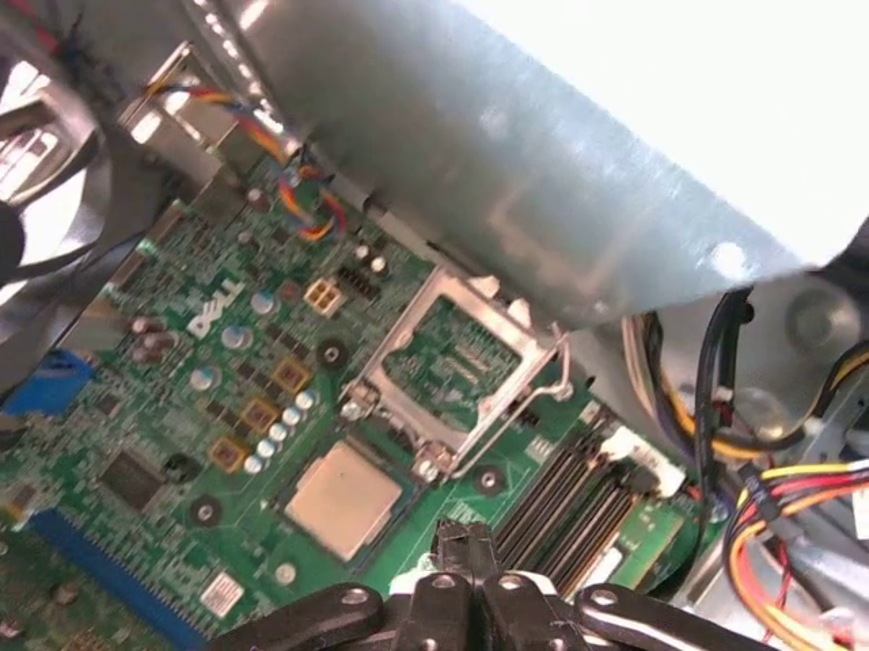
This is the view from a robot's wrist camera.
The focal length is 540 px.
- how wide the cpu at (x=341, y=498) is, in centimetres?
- 3.5 centimetres
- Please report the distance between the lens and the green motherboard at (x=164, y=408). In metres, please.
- 0.202 metres
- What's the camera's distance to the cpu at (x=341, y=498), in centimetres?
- 19.3 centimetres
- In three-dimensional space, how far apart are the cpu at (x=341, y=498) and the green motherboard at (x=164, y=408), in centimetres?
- 7.6 centimetres
